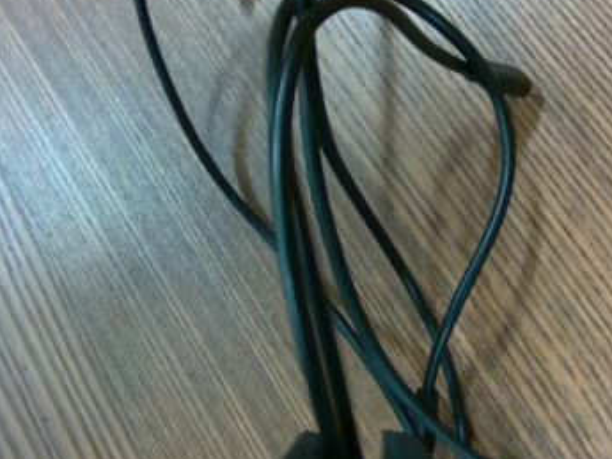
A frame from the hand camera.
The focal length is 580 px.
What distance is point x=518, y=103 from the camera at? Maybe 0.164 metres.
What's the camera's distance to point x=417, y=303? Point x=417, y=303 sits about 0.171 metres away.
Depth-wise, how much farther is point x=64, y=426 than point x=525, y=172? 0.057 metres more distance.
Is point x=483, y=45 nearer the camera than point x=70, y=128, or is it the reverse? Point x=483, y=45 is nearer.
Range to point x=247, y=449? 0.191 metres.
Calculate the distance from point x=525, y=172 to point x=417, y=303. About 0.050 metres.
